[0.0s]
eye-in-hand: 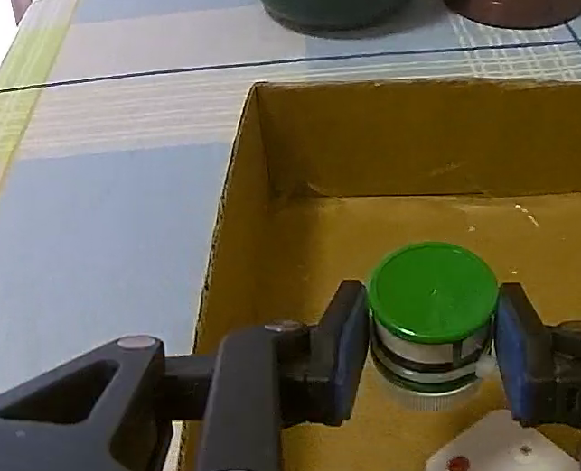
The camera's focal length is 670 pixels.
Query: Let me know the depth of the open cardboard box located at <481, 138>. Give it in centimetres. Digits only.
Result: 28.4
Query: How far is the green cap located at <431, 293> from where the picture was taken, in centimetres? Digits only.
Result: 14.5
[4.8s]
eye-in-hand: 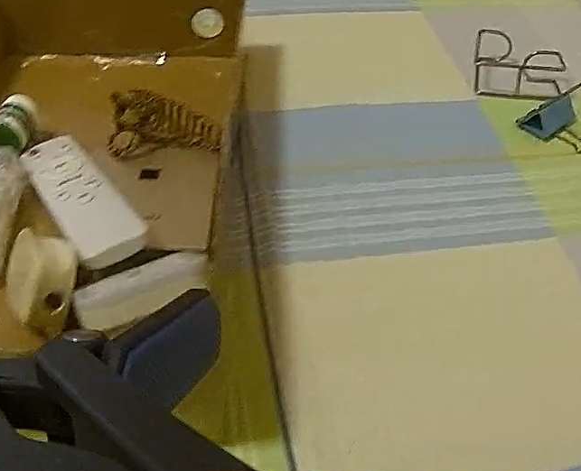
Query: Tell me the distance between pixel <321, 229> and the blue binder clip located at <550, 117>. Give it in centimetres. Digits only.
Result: 18.9
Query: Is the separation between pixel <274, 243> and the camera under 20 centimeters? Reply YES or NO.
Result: NO
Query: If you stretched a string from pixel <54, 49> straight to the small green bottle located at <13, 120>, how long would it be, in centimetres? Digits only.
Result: 12.9
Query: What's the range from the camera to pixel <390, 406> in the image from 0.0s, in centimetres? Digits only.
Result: 24.0
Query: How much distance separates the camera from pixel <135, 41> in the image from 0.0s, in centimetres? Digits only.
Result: 43.1
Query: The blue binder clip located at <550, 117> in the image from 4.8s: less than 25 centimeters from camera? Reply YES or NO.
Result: NO
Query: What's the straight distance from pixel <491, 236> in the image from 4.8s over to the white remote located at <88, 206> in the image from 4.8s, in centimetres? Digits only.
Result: 23.0
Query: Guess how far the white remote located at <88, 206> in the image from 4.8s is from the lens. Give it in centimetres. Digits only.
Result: 36.2
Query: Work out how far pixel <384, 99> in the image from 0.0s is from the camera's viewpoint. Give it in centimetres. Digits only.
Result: 27.5
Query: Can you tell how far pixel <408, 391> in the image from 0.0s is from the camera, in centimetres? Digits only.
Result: 15.1
